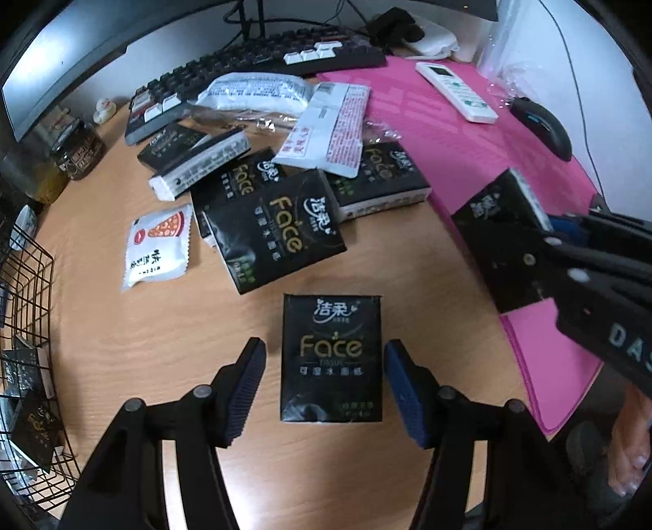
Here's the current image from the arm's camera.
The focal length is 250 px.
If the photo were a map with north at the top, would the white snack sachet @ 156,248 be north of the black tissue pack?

yes

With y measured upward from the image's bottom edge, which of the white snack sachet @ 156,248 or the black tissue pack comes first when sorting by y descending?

the white snack sachet

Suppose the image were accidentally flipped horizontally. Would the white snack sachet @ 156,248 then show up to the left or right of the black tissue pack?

right

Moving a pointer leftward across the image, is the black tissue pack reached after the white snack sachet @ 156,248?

no

